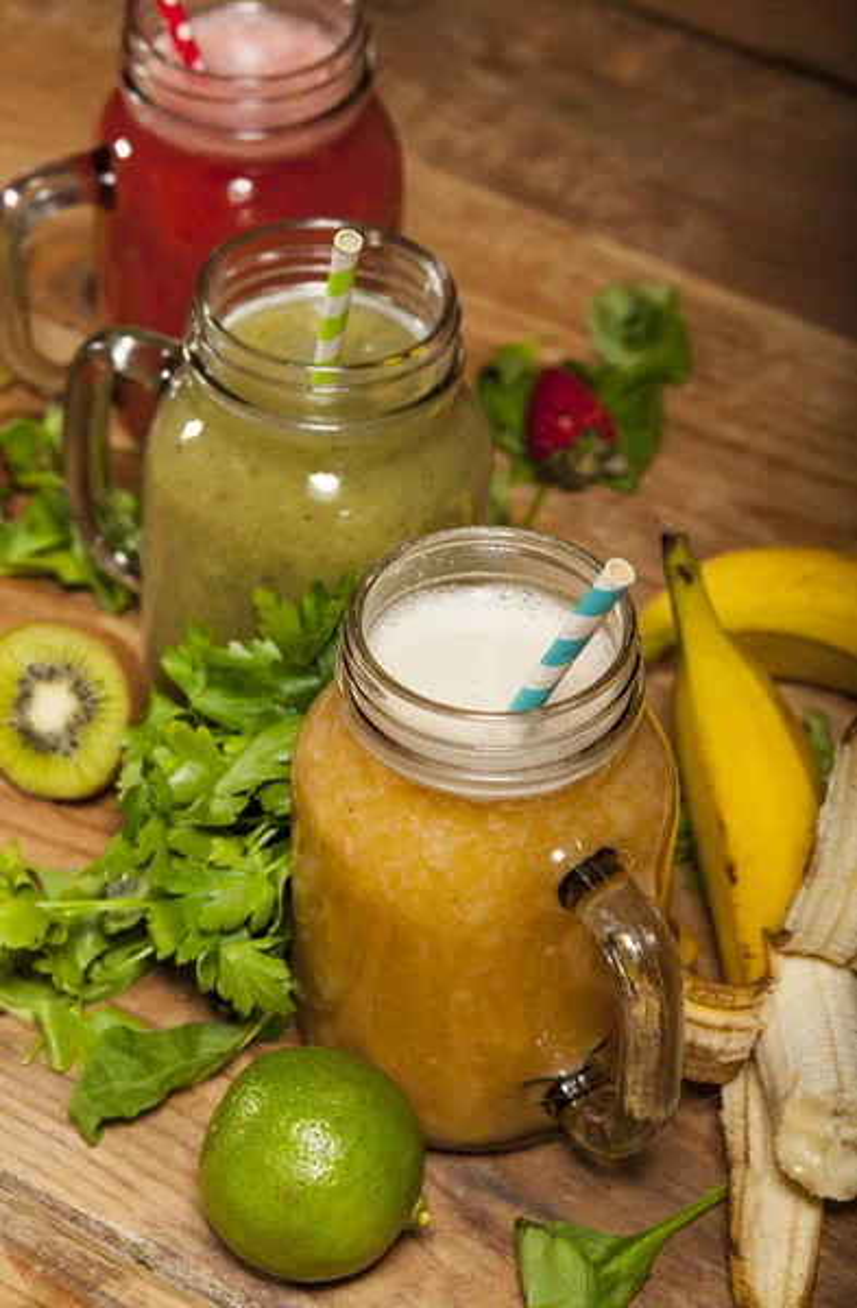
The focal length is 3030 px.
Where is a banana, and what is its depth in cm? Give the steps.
Location: (738, 777)
Endpoints: (681, 537), (764, 973)
Size in the image = √((764 − 681)² + (973 − 537)²) = 444 px
Real size ≈ 10.7 cm
Depth = focal length × real size ÷ size in the image = 3030 × 10.7 ÷ 444 = 73.0 cm
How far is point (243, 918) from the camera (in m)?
0.697
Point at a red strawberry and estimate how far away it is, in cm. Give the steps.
Location: (570, 430)
Endpoints: (546, 369), (587, 482)
Size in the image = √((587 − 546)² + (482 − 369)²) = 120 px
Real size ≈ 3.5 cm
Depth = focal length × real size ÷ size in the image = 3030 × 3.5 ÷ 120 = 88.4 cm
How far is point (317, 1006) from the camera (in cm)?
70.2
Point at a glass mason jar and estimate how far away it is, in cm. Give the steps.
Location: (493, 877)
Endpoints: (432, 537), (537, 1134)
Size in the image = √((537 − 432)² + (1134 − 537)²) = 606 px
Real size ≈ 13.2 cm
Depth = focal length × real size ÷ size in the image = 3030 × 13.2 ÷ 606 = 66.0 cm
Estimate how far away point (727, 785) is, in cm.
73.1
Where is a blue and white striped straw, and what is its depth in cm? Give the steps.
Location: (574, 635)
Endpoints: (520, 711), (626, 563)
Size in the image = √((626 − 520)² + (711 − 563)²) = 182 px
Real size ≈ 3.8 cm
Depth = focal length × real size ÷ size in the image = 3030 × 3.8 ÷ 182 = 63.3 cm
